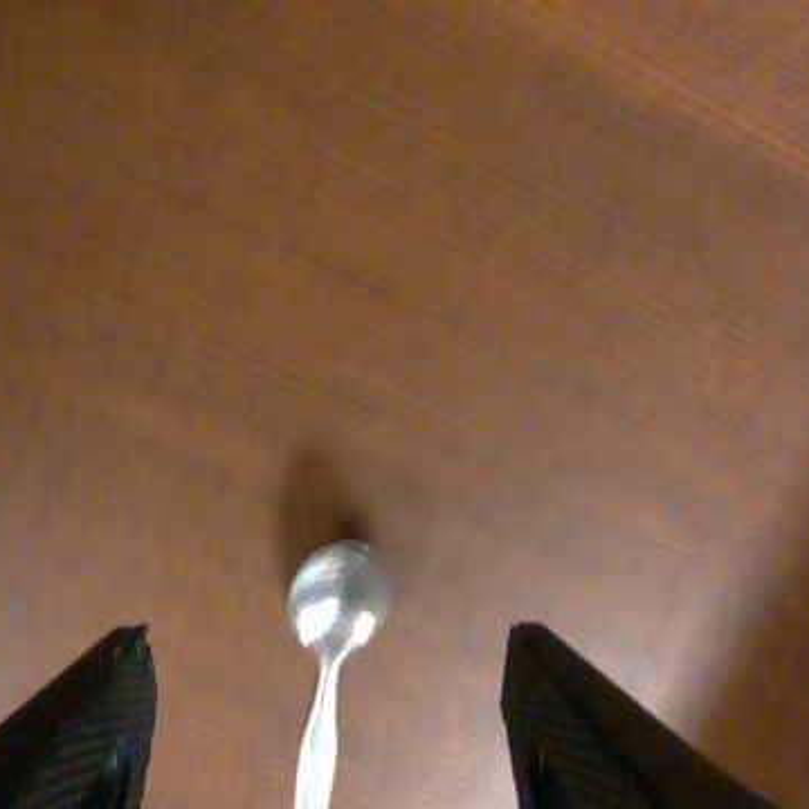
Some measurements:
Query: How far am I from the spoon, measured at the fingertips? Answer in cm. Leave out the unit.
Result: 10.1
